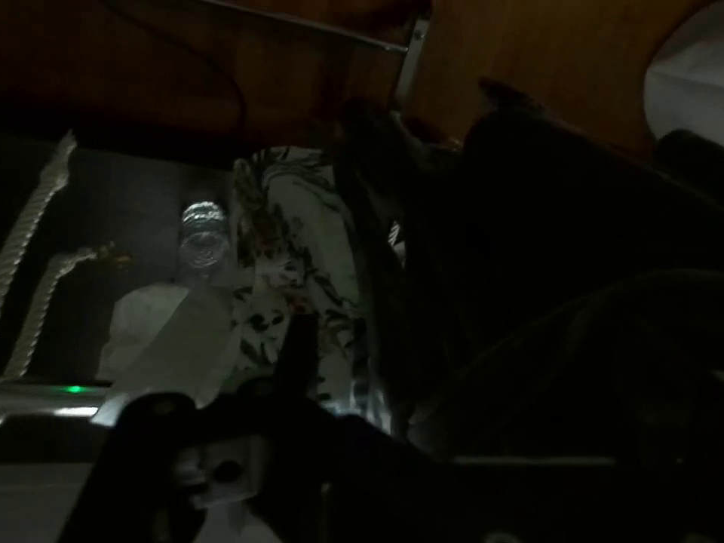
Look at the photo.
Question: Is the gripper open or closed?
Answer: It's too dark to tell for sure whether the gripper is open or closed.

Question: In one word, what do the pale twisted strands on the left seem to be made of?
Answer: Rope

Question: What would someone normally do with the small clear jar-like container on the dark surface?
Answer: It is normally used for holding small amounts of something, such as food or liquid.

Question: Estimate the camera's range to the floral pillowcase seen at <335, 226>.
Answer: 56.8 cm

